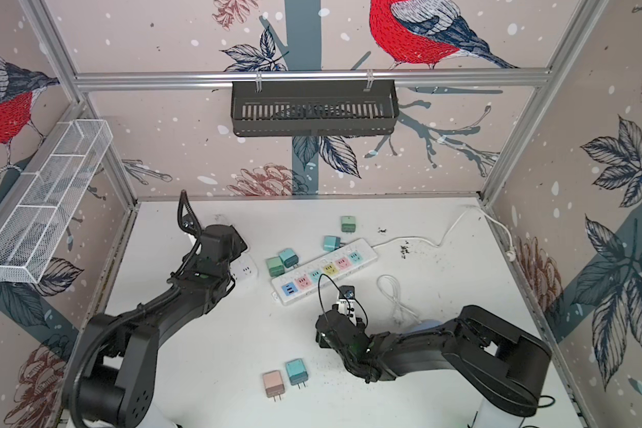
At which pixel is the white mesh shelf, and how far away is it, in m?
(21, 246), 0.718 m
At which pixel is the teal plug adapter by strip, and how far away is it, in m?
(330, 243), 1.090 m
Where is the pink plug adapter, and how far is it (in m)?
(272, 380), 0.845 m
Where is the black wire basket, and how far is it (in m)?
(289, 108), 1.078 m
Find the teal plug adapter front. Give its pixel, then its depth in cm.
(297, 373), 84.5 cm
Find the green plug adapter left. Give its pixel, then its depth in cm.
(275, 267), 104.4 cm
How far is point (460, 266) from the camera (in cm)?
106.0
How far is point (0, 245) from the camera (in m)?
0.68
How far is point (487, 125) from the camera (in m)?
1.07
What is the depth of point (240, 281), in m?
1.02
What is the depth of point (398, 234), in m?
1.13
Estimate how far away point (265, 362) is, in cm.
88.4
